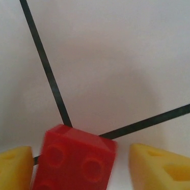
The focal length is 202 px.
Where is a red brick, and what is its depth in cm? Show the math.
Location: (73, 168)
Opposite edges: (38, 160), (108, 179)
Size in the image = sqrt((108 - 38)^2 + (179 - 160)^2) = 73 px
Actual size ≈ 2.8 cm
Depth = focal length * actual size / size in the image = 202 * 2.8 / 73 = 7.7 cm
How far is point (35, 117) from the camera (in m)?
0.109
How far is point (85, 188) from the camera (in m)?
0.077
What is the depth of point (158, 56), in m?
0.097
